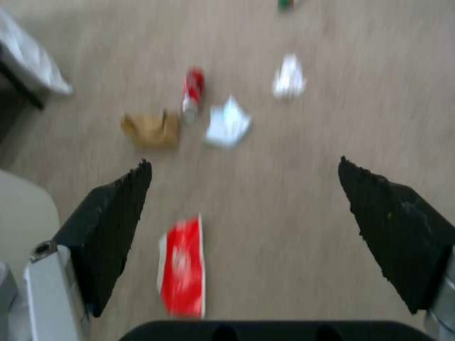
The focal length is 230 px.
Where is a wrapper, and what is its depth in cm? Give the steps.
Pixel: (182, 267)
Endpoints: (159, 267), (204, 266)
Apparent size = √((204 - 159)² + (267 - 266)²) = 45 px
True size ≈ 9.5 cm
Distance from the camera = focal length × true size / apparent size = 230 × 9.5 / 45 = 48.6 cm
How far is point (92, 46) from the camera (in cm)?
103.5
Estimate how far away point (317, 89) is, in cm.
63.6
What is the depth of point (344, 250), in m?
0.462
